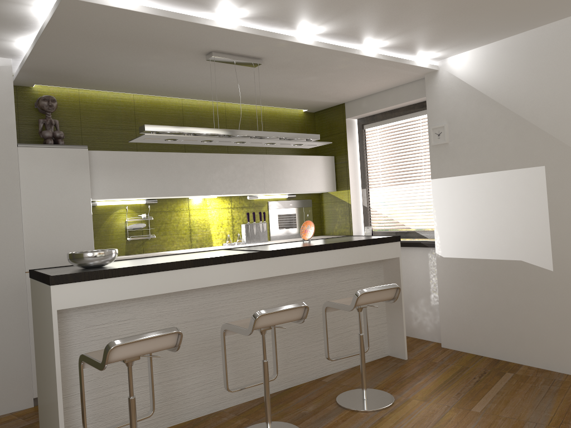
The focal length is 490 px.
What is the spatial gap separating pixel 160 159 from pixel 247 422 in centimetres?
256

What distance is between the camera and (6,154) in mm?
3851

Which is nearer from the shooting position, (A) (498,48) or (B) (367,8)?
(B) (367,8)

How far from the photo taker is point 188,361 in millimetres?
3462

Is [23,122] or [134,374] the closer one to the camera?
[134,374]

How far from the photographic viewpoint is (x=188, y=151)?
17.3 feet

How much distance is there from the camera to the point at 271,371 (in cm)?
388

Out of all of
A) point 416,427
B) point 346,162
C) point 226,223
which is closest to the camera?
point 416,427

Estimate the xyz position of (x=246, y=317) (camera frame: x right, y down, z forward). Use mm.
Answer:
(-299, 785, 3755)

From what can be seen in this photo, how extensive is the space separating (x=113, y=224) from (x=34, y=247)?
916 millimetres

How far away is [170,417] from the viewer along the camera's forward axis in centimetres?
337

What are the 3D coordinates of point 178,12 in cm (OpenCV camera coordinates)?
(-70, -131, 322)

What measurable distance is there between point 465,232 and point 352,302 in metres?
1.75

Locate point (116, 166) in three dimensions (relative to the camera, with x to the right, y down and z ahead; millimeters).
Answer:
(-1531, -433, 4488)

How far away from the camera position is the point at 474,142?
4431mm

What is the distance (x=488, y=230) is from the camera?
14.3 feet

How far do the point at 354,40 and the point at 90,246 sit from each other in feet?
9.13

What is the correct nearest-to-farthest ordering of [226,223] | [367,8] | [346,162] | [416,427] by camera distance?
[416,427] < [367,8] < [226,223] < [346,162]

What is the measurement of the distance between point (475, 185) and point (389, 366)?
1.78m

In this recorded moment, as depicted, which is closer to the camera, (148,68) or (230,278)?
(230,278)

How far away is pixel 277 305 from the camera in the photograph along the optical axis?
12.9ft

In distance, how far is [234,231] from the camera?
5576 mm

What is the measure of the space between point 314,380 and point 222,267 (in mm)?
1401
